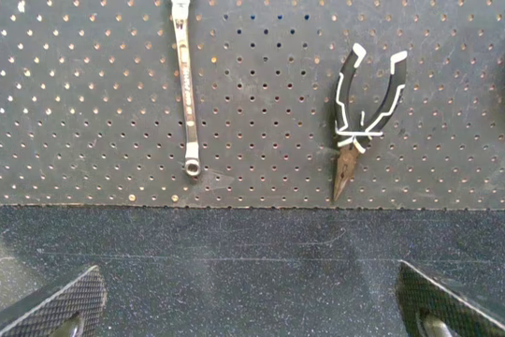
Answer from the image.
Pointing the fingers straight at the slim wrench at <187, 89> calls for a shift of 2.8 in left and 0.4 in up.
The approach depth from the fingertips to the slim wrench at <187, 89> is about 9.2 in.
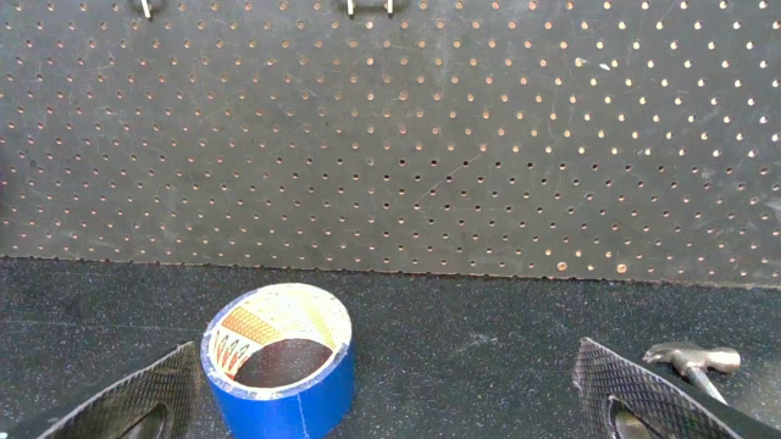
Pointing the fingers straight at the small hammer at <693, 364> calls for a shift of 7.9 in right and 5.3 in down.
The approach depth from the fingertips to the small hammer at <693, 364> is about 4.7 in.
